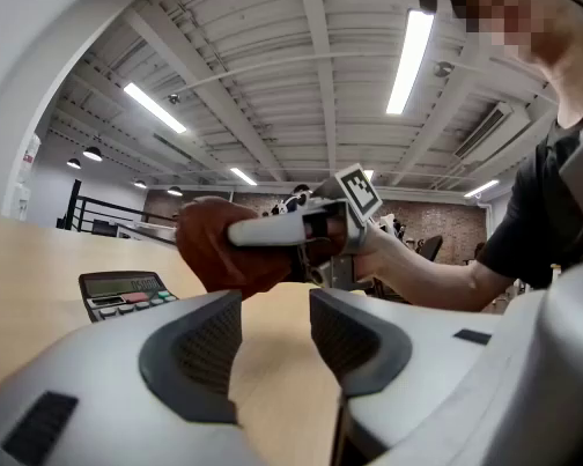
**If I drew a straight line from the surface at (213, 187) to the surface at (266, 97), how long would it be? Answer in m. Leave out the unit.**
3.72

**How much is the distance from the surface at (400, 128) to the surface at (417, 88)? Answer in m. Leave out the unit.**
1.01

**Which has the larger distance to the camera, the surface at (213, 187) or the surface at (266, 97)?**
surface at (213, 187)

